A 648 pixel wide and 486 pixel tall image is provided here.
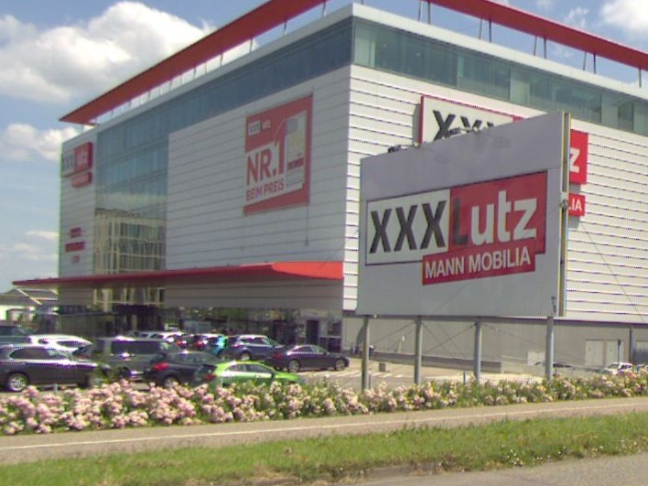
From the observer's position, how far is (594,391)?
18.6 metres

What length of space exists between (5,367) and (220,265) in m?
34.1

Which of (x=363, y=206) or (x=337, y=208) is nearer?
(x=363, y=206)

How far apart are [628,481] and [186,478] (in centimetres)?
432

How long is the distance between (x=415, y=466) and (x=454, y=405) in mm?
6617

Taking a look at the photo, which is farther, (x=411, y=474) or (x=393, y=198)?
(x=393, y=198)

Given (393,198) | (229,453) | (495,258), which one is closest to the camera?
(229,453)

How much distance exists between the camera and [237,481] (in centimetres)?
874

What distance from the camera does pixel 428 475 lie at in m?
9.44

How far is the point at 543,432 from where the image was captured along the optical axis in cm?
1125

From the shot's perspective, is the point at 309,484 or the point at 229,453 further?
the point at 229,453

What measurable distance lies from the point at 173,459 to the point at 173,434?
9.58 feet

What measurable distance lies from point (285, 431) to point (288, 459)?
2768mm

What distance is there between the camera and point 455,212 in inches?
866

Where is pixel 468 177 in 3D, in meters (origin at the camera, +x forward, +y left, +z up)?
(21.46, -3.44, 1.52)

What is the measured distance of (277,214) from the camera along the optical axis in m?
75.1

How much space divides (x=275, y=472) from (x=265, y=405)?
592 centimetres

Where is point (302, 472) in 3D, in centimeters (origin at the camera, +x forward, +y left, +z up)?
(911, 21, -221)

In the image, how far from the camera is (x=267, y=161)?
253 ft

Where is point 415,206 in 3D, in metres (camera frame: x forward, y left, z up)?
(23.14, -2.37, 0.89)

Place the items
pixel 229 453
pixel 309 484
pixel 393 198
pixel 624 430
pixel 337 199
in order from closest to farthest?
1. pixel 309 484
2. pixel 229 453
3. pixel 624 430
4. pixel 393 198
5. pixel 337 199

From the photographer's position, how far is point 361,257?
25331 mm

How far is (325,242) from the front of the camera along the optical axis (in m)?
68.4
